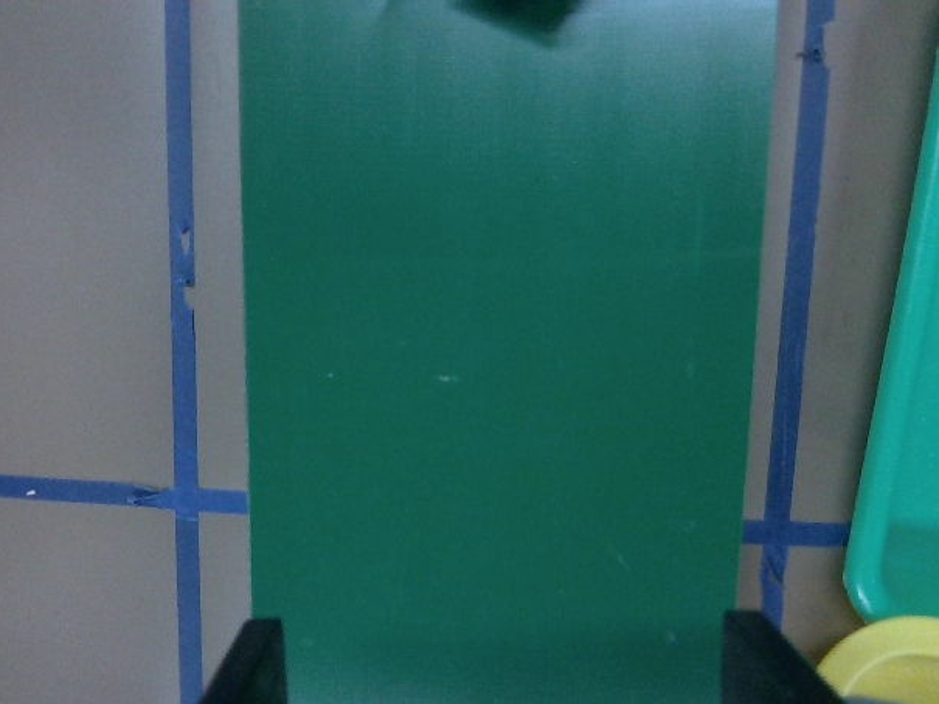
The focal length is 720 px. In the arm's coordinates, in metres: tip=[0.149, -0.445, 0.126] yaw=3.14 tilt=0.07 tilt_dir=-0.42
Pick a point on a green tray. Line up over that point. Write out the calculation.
Green tray: at (893, 559)
Spot straight below the gripper: (496, 545)
Offset right in the picture ~ 0.150 m
Offset up in the picture ~ -0.027 m
Picture right, in the arm's axes = (cos(yaw), sin(yaw)) = (cos(3.14), sin(3.14)) = (-1.000, 0.002)
Picture up, in the arm's axes = (-sin(yaw), cos(yaw)) = (-0.002, -1.000)
Move = offset right * picture right + offset up * picture up = 0.150 * (-1.000, 0.002) + (-0.027) * (-0.002, -1.000) = (-0.150, 0.027) m
Goal = tip + move = (0.149, -0.445) + (-0.150, 0.027) = (-0.001, -0.418) m
Length of the move = sqrt((-0.150)**2 + 0.027**2) = 0.152 m
Lined up already (within 0.02 m)? 0.152 >= 0.02, so no
